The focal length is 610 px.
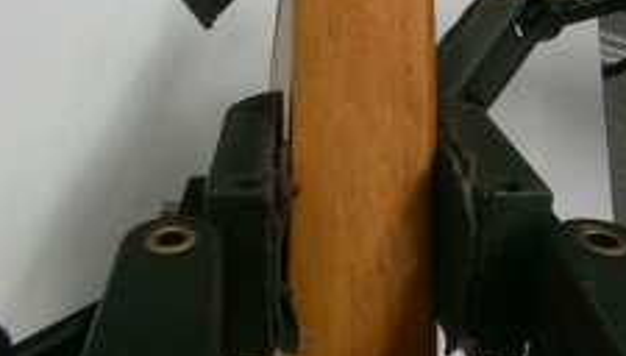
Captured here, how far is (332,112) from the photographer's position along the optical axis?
0.090 meters

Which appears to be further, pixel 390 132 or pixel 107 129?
pixel 107 129

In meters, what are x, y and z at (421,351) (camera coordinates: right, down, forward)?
(0.015, 0.024, 0.086)

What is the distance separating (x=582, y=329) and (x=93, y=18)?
0.319 meters

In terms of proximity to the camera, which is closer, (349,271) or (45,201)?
(349,271)

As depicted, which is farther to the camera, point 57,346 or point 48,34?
point 48,34

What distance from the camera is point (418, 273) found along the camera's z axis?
8.8 cm

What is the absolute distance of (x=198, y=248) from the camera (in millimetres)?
71

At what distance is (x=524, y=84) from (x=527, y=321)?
11.23 inches

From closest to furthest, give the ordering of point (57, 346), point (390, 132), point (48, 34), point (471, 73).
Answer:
point (57, 346), point (390, 132), point (471, 73), point (48, 34)

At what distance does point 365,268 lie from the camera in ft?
0.286

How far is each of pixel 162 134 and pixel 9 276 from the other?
0.092 metres

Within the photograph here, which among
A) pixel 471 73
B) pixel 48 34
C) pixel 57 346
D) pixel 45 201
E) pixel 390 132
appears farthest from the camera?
pixel 48 34

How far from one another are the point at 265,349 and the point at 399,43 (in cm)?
4.8

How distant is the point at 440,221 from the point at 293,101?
2.8cm

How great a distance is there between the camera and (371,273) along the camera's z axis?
0.285 feet

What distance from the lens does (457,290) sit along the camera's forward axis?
82 mm

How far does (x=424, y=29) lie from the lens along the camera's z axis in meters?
0.093

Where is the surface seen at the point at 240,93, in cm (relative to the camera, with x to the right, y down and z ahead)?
(-3.8, -4.5, 31.3)

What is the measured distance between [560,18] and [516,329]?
0.088 m

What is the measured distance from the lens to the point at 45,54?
308 mm

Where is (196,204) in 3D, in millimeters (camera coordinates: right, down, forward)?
(-18, 4, 91)

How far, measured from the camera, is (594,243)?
0.240ft
